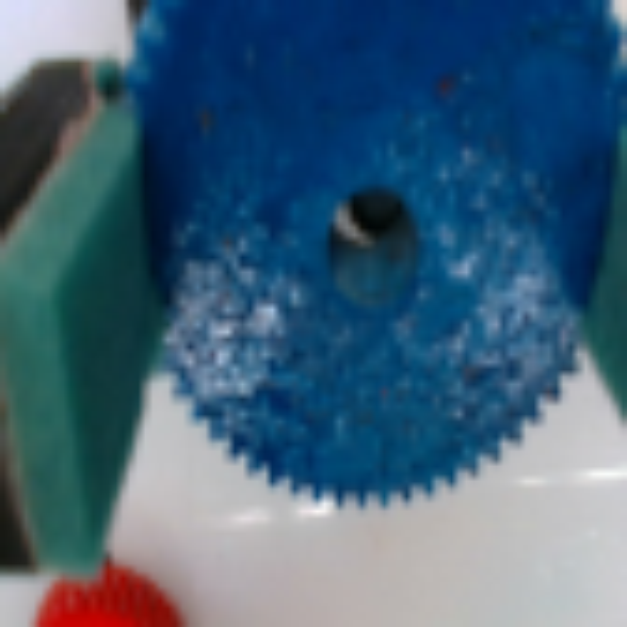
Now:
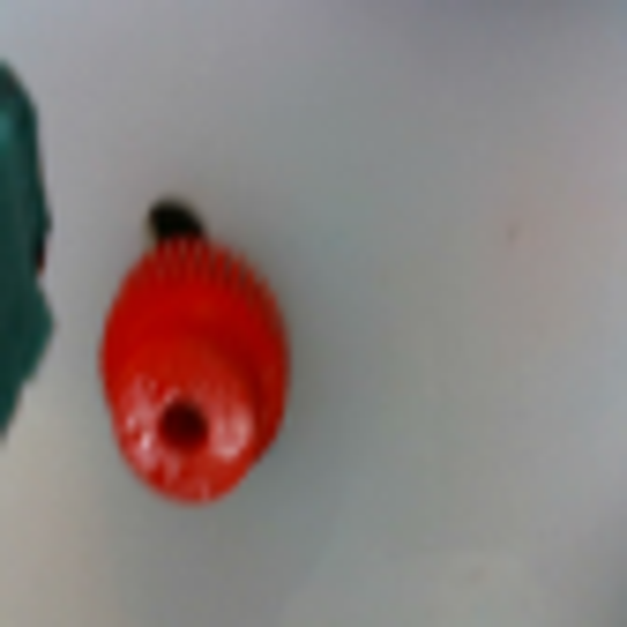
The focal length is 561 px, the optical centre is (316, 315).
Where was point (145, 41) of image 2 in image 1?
out of view
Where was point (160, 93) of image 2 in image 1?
out of view
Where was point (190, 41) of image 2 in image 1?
out of view
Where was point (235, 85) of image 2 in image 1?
out of view
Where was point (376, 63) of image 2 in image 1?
out of view
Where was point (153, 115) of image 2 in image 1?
out of view
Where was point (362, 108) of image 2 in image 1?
out of view
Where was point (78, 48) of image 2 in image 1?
out of view
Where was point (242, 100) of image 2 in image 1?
out of view
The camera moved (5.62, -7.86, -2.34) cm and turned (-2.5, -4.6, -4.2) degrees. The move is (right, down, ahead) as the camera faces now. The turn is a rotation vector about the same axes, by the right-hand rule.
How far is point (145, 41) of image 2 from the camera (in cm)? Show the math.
In image 1: out of view, so can't triangulate
Depth ≈ 24.2 cm
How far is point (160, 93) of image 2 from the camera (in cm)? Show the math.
In image 1: out of view, so can't triangulate
Depth ≈ 25.0 cm
